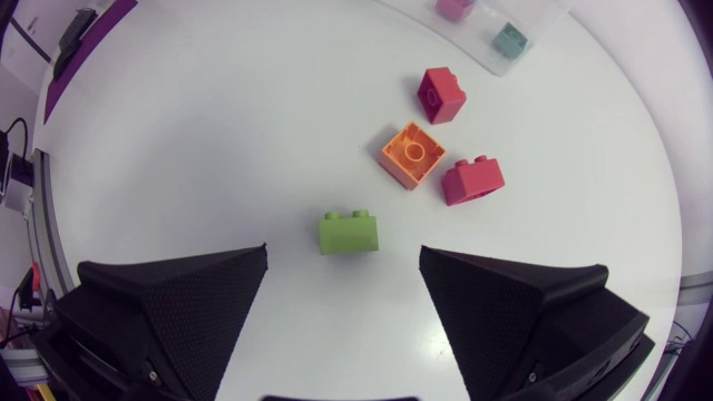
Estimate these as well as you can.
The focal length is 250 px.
**Does the olive-green duplo brick at (348,233) have a width below 0.8 cm?
1) No 2) Yes**
1)

**The olive-green duplo brick at (348,233) is the goal: which vertical direction on screen gets the orange brick at (412,154) there?
1) up 2) down**
2)

